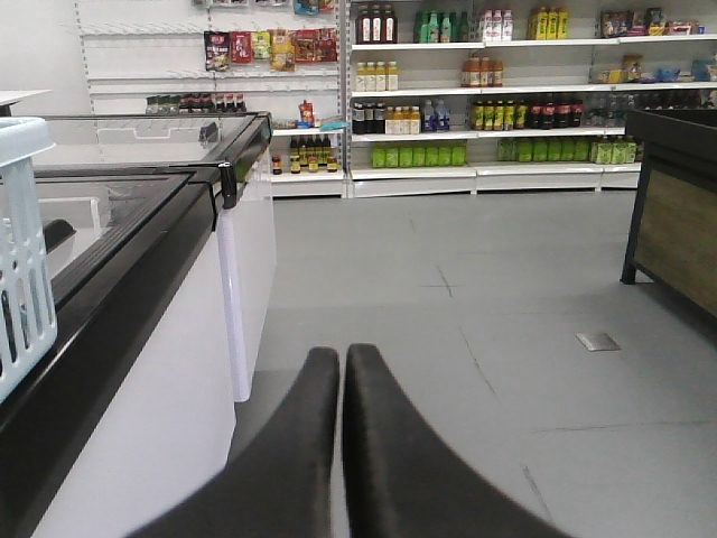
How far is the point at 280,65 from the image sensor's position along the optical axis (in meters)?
4.033

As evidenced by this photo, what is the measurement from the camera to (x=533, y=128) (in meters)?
4.081

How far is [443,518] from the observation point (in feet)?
0.203

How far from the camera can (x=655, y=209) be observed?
2.281 meters

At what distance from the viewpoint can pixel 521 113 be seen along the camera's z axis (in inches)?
158.79

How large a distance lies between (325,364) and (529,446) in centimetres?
160.8

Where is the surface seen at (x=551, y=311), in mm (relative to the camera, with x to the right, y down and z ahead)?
(851, 275, 2292)

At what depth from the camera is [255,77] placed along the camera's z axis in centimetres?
406.5

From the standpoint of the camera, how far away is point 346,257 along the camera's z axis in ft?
9.578

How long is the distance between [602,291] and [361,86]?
2.162m

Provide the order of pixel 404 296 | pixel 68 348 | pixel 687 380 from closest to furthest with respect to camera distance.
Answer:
1. pixel 68 348
2. pixel 687 380
3. pixel 404 296

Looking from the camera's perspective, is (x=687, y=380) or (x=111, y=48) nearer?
(x=687, y=380)

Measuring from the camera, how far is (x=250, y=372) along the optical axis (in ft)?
4.029

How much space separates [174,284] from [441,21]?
357.4 cm

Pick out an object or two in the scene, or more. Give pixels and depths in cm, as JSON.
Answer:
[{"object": "freezer", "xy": [124, 241], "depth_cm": 63.3}, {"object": "light blue slotted basket", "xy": [21, 258], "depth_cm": 34.0}]

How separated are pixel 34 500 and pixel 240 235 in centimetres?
81.1

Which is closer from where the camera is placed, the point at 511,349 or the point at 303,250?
the point at 511,349

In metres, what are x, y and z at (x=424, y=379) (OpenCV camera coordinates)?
(0.262, 0.449, 1.844)
